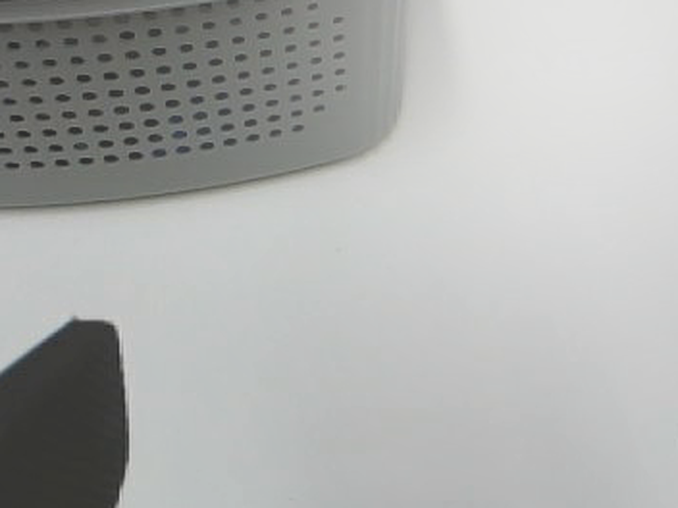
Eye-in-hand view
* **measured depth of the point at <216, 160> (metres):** 0.43
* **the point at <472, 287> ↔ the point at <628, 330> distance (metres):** 0.07
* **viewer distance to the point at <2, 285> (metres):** 0.43
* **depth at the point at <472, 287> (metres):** 0.42
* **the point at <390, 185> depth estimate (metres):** 0.46
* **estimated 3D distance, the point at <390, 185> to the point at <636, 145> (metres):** 0.13
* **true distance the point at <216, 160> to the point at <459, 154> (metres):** 0.12
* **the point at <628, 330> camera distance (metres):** 0.41
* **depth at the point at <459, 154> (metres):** 0.47
